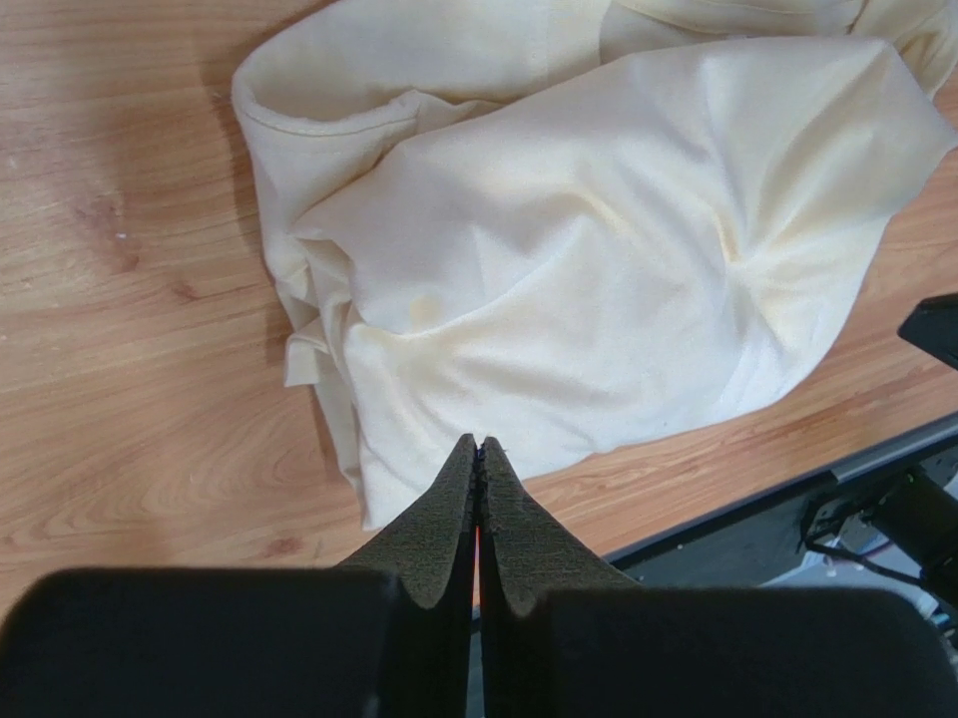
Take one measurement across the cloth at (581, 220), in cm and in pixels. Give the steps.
Actual size ≈ 25.2 cm
Edges: (275, 279), (947, 151)
Size in pixels = √((947 − 275)² + (279 − 151)²) = 684 px
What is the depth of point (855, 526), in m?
0.572
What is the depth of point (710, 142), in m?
0.222
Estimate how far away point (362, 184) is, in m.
0.196
